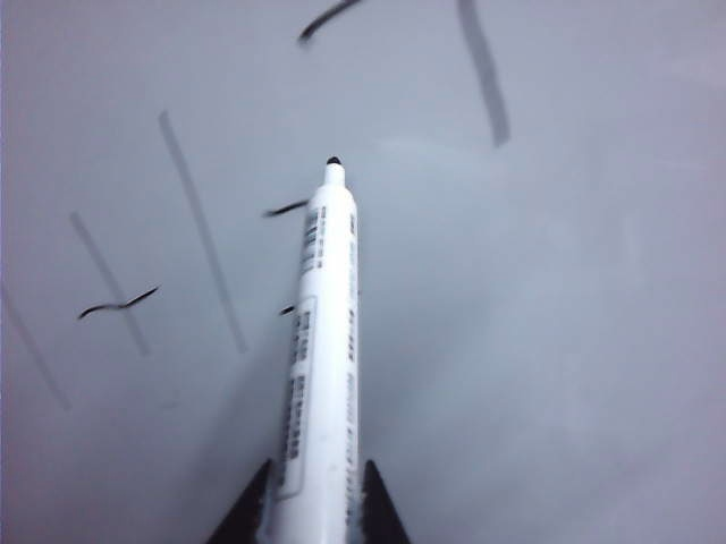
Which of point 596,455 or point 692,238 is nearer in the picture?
point 692,238

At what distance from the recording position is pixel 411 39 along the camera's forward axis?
15.8 cm

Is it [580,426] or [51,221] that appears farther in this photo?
[51,221]

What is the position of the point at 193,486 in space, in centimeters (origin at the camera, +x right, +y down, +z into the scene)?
(-10.3, 12.6, 30.2)

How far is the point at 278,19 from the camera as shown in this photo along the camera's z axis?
171 mm

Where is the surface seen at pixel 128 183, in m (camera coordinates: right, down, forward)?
(-0.103, -0.038, 0.223)

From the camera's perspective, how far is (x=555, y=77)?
0.149 metres

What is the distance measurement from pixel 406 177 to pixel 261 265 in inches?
2.99

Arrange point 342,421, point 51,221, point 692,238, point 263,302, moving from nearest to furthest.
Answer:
point 342,421, point 692,238, point 263,302, point 51,221

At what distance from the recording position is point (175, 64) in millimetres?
191

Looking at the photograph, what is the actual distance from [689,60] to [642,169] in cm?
3.0

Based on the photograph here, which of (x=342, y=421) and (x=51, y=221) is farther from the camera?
(x=51, y=221)

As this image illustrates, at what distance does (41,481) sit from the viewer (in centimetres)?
37.3

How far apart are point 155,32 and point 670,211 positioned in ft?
0.601

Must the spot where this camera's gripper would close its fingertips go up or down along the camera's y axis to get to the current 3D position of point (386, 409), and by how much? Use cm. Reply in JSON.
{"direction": "down", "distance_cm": 2.3}

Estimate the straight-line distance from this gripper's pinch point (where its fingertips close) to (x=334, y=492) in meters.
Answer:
0.012

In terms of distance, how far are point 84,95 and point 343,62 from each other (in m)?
0.116

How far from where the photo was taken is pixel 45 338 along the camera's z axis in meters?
0.293

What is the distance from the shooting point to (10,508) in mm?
419

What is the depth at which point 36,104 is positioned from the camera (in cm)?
22.3

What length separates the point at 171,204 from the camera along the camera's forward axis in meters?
0.219

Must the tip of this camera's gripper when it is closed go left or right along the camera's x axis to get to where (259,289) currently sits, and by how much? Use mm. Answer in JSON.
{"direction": "left", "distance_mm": 39}

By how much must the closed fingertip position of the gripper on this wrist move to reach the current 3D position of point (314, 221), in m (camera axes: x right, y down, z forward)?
(-0.005, -0.050, 0.038)

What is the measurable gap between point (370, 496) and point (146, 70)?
18.0cm

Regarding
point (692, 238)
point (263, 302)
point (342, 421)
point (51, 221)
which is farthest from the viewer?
point (51, 221)

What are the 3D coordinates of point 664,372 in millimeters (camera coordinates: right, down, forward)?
(98, 34, 172)
